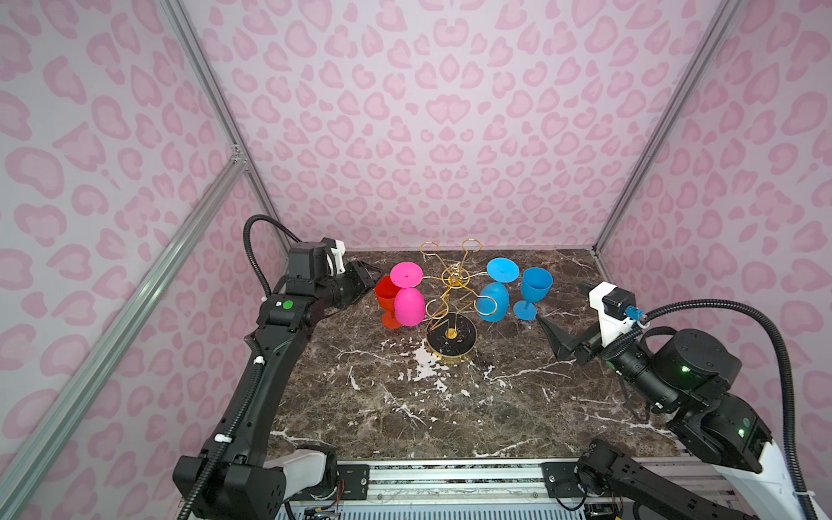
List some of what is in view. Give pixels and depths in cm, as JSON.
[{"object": "gold wire glass rack", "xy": [450, 333], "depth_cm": 97.4}, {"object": "pink plastic wine glass", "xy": [409, 311], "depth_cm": 86.6}]
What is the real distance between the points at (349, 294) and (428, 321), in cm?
42.9
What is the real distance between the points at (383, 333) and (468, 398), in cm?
31.8
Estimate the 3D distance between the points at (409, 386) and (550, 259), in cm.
69.8
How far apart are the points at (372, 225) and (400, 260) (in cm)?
16.5
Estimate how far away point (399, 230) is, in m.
1.20
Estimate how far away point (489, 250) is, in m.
1.25
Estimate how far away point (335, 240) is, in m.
0.69
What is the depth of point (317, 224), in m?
1.18
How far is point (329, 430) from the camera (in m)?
0.83
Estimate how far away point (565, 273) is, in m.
1.16
